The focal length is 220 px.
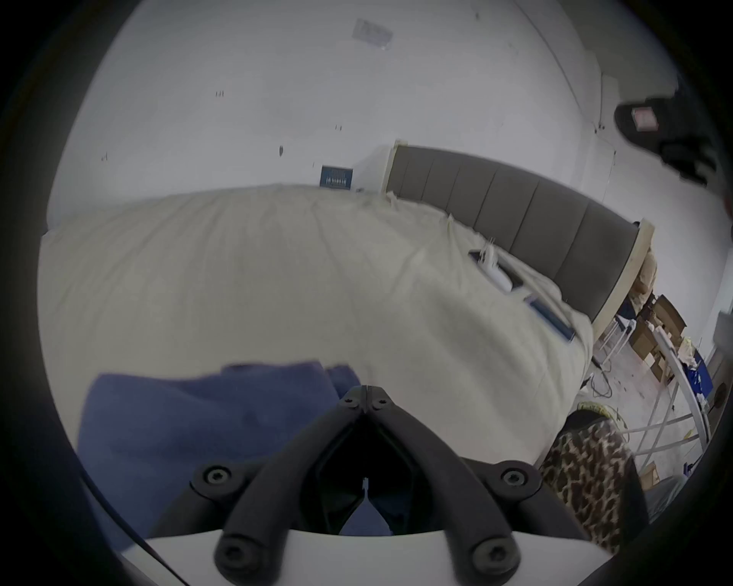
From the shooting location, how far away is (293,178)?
950mm

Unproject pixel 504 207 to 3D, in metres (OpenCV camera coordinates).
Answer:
(0.426, -0.268, 0.552)

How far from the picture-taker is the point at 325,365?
0.201m

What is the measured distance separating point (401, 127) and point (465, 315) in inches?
47.88

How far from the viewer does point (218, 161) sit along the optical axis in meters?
0.717

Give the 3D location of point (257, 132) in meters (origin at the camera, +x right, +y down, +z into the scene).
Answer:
(-0.504, -0.740, 0.730)

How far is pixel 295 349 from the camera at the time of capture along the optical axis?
0.675 feet

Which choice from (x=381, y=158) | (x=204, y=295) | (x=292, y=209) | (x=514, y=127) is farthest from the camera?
(x=514, y=127)

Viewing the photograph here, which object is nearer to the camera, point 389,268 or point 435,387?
point 435,387

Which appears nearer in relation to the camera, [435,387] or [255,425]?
[255,425]

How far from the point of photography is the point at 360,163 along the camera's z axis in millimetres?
1056

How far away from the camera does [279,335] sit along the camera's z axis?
21.4 cm

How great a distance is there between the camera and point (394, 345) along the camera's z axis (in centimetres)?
24.3

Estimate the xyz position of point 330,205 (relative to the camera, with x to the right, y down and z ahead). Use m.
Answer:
(-0.117, -0.278, 0.641)

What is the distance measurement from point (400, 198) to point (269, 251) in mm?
835

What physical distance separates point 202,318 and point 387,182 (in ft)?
3.709

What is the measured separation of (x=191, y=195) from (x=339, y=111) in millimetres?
800

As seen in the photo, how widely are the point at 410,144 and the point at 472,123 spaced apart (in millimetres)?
613

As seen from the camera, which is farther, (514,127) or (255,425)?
(514,127)

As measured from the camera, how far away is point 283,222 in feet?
1.515

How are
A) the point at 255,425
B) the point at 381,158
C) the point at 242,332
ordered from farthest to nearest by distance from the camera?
the point at 381,158
the point at 242,332
the point at 255,425

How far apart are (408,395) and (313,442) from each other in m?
0.152

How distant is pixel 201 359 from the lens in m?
0.162
